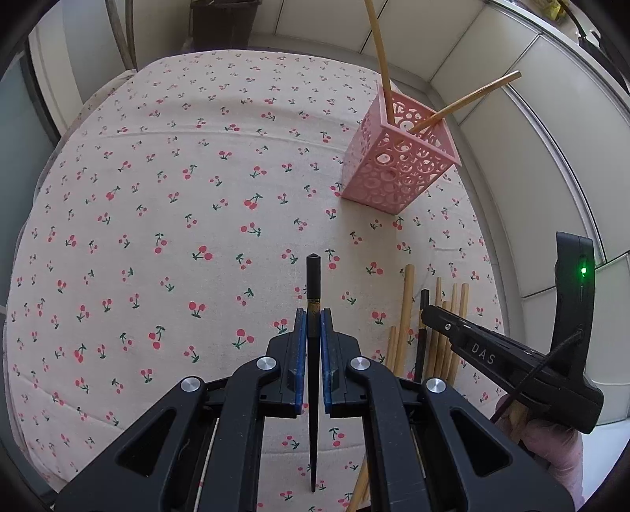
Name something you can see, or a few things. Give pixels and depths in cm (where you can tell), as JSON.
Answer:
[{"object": "pink holder", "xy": [398, 166], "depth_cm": 18.1}, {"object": "black chopstick", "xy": [313, 276]}]

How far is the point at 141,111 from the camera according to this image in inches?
8.45

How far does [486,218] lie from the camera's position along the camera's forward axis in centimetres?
73.1

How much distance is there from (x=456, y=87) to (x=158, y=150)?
3.818 ft

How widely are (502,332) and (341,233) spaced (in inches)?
10.13

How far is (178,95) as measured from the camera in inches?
9.15

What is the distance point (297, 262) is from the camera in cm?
20.2

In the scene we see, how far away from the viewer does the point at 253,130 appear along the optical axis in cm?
24.3

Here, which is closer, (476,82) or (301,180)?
(301,180)

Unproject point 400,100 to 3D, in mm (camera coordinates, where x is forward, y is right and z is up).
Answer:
(181, 80, 145)

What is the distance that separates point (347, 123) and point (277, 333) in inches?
10.28

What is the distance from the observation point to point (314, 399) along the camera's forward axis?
115mm

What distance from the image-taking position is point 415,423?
59 mm

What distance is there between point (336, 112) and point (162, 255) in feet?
0.878

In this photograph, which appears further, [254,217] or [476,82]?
[476,82]

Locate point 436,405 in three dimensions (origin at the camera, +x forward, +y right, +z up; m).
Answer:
(0.054, 0.035, -0.042)

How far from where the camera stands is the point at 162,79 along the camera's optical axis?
24.2cm

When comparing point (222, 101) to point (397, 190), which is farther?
point (222, 101)
